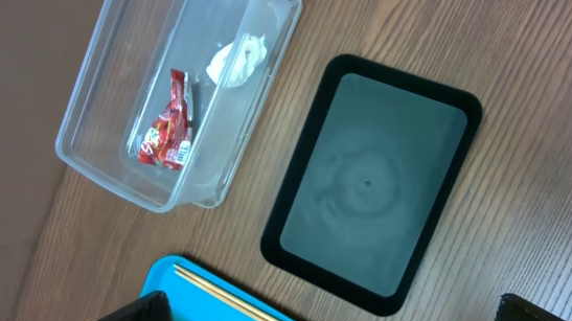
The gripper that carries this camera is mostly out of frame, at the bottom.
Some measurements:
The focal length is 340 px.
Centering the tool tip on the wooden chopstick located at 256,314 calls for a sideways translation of 0.10 meters left.
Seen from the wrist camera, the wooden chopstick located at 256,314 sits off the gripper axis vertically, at 0.28 meters down.
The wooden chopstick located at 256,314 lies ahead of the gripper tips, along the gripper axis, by 0.27 meters.
